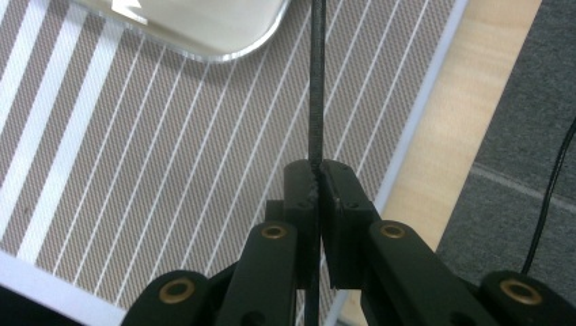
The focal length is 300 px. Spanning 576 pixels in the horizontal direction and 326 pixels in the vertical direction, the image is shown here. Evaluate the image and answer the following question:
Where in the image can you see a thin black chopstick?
[315, 82]

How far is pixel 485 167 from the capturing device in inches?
30.24

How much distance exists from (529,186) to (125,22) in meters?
0.94

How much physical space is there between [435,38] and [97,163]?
185mm

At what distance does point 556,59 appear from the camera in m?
0.75

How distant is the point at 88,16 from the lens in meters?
0.16

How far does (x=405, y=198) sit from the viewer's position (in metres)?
0.16

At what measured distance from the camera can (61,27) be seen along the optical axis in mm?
159

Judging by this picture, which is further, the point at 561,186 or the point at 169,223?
the point at 561,186

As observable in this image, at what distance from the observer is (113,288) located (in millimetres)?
156

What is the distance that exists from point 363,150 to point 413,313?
104 mm

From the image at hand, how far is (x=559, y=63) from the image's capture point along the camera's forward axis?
750 mm

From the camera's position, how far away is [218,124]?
0.15 m

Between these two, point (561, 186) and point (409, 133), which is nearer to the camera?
point (409, 133)

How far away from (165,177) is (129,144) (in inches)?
1.02

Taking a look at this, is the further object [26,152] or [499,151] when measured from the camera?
[499,151]

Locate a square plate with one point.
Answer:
(205,33)

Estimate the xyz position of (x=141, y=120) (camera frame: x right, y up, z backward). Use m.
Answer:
(-0.077, 0.023, -0.155)

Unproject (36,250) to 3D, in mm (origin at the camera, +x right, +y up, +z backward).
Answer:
(-137, -47, -159)
